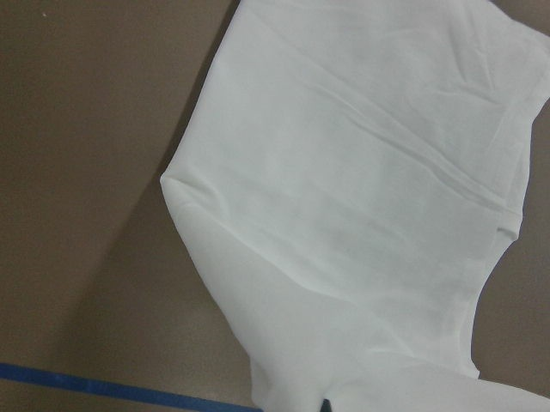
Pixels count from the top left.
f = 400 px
- Give me the range from the camera to pixel (88, 221).
(a) 273 mm
(b) 160 mm
- (a)
- which one is more distant pixel (266, 219) or pixel (12, 148)
(a) pixel (12, 148)
(b) pixel (266, 219)
- (b)
- Guess how far pixel (510, 223) is from the lens.
(a) 422 mm
(b) 195 mm
- (a)
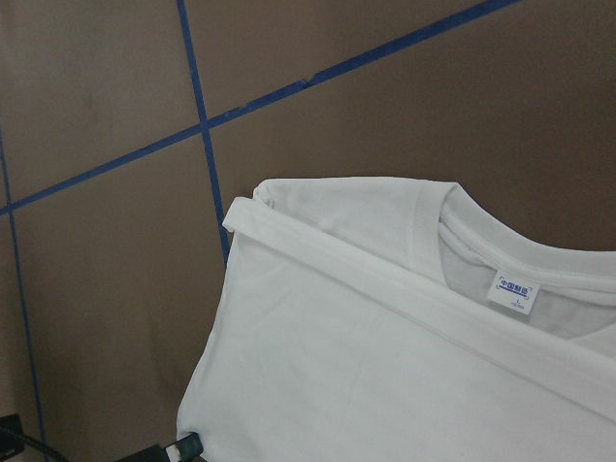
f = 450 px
- Give me the range from the camera to pixel (36, 266).
(a) 451 mm
(b) 1262 mm
(c) 896 mm
(d) 636 mm
- (d)
- which one is more distant pixel (125, 21) or pixel (329, 203)
(a) pixel (329, 203)
(b) pixel (125, 21)
- (b)
- Guess how far pixel (417, 145) is from the lens.
(a) 723 mm
(b) 366 mm
(c) 260 mm
(d) 514 mm
- (b)
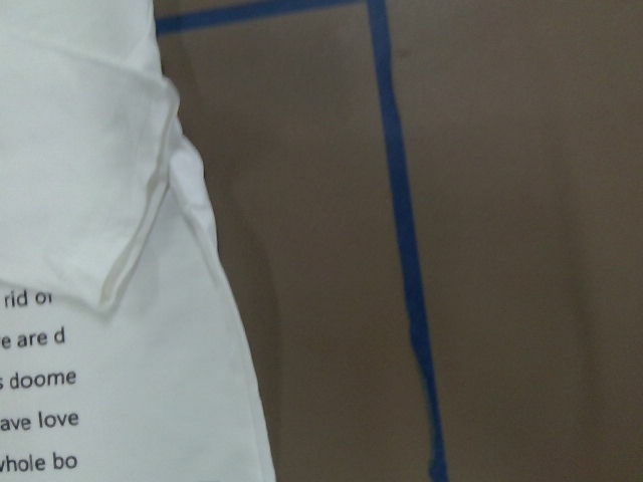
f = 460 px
- Give me the range from the camera to pixel (616, 77).
(a) 508 mm
(b) 235 mm
(c) 109 mm
(d) 1100 mm
- (b)
- Guess how far pixel (75, 380) is from the lens.
(a) 247 mm
(b) 490 mm
(c) 348 mm
- (a)
